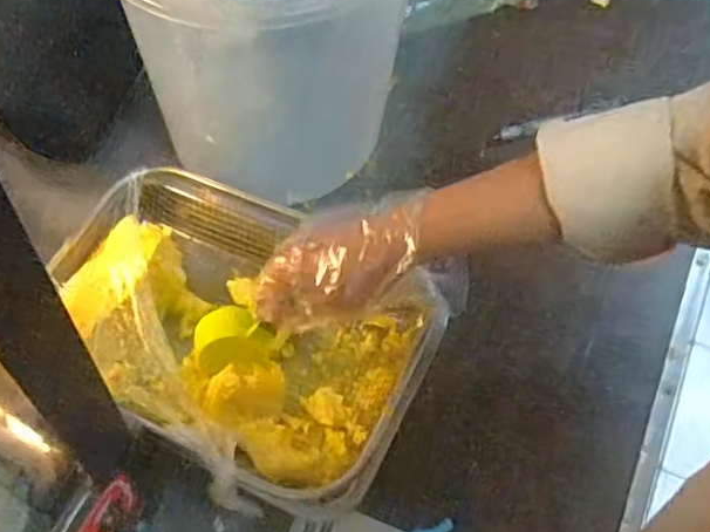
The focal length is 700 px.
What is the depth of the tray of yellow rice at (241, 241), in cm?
54.7
